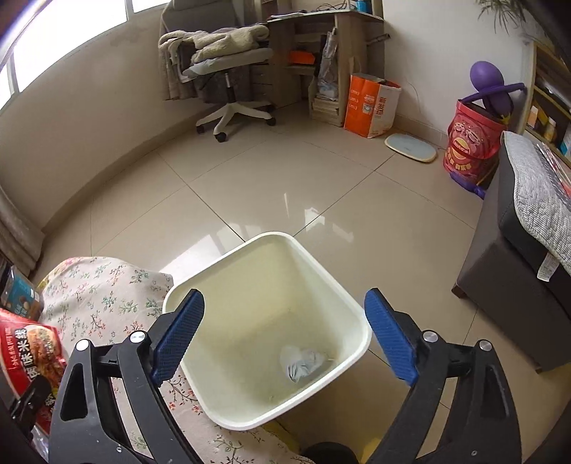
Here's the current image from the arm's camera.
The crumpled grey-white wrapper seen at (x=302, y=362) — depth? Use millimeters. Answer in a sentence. In camera coordinates, the crumpled grey-white wrapper seen at (x=302, y=362) has a depth of 392 millimeters.
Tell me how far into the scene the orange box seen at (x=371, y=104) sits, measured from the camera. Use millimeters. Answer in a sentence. The camera is separated from the orange box seen at (x=371, y=104) by 911 millimeters.
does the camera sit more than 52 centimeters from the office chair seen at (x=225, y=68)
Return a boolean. True
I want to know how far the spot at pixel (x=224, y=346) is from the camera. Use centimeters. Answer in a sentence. From the lens, the spot at pixel (x=224, y=346) is about 39.6 centimeters away.
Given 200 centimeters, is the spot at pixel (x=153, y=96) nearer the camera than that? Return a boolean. True
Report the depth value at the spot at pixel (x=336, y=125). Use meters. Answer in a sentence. Seen from the camera, the spot at pixel (x=336, y=125) lies at a depth of 1.180 meters.
